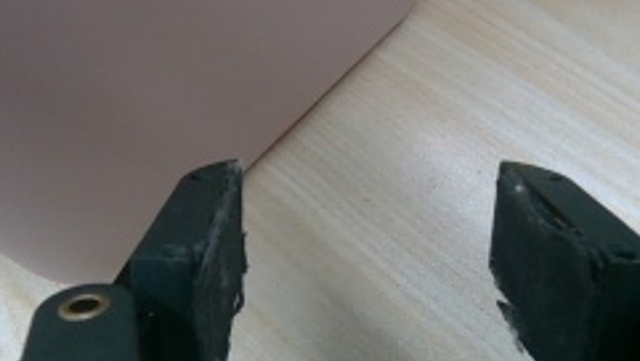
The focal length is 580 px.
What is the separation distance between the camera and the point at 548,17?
182 mm

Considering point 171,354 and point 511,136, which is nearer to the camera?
point 171,354

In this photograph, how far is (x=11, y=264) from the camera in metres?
0.161

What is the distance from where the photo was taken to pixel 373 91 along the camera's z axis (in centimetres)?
17.5

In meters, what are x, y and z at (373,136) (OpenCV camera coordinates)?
(0.015, -0.013, 0.168)

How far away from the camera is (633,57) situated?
172 mm

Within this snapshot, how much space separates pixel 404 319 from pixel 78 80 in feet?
0.313

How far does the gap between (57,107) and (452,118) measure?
11.5cm

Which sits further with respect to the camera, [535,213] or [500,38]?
[500,38]

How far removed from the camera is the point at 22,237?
98mm

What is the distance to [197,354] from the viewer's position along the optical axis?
7.2 cm

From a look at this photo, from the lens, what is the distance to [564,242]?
7.8cm

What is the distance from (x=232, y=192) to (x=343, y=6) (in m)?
0.077

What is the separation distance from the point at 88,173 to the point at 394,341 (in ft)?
0.271

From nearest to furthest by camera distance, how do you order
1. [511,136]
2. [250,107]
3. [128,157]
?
[128,157], [250,107], [511,136]

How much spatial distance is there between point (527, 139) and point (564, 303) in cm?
9.2

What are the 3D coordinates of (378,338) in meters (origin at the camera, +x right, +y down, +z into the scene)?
(0.014, 0.038, 0.142)

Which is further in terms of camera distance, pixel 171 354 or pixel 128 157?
pixel 128 157

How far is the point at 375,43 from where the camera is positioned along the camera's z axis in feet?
0.588

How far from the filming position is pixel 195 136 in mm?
121

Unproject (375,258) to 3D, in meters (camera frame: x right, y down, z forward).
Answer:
(0.014, 0.020, 0.151)

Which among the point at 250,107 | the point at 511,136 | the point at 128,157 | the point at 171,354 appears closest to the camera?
the point at 171,354
